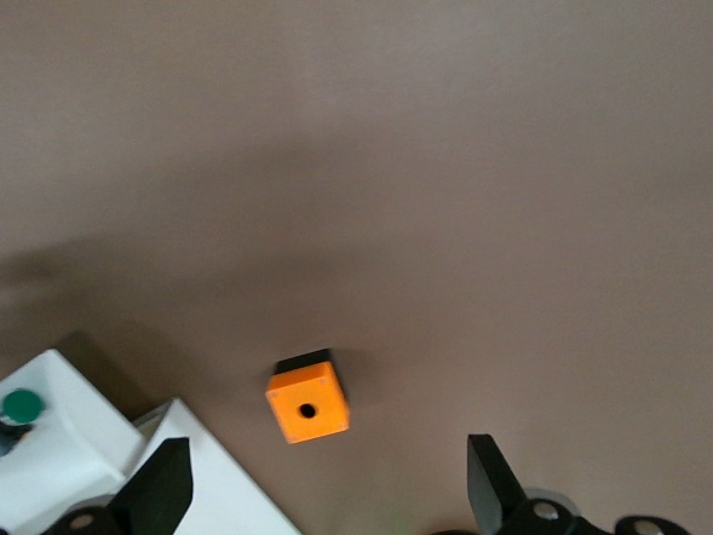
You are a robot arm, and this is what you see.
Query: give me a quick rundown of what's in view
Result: A small block with a round hole in one face sits on a plain brownish surface. White box-like parts are at the lower left, with a round item and something dark among them. The upper part of the view is mostly empty apart from soft shadows.
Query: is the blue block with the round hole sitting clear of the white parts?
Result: The block with the hole is orange, not blue, and yes, it's sitting clear of the white parts.
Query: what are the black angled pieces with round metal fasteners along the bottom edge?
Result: the gripper's fingers
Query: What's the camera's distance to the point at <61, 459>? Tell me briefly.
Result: 21.2 in, roughly.
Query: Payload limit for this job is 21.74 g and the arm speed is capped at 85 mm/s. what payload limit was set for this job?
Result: The payload limit is 21.74 g.
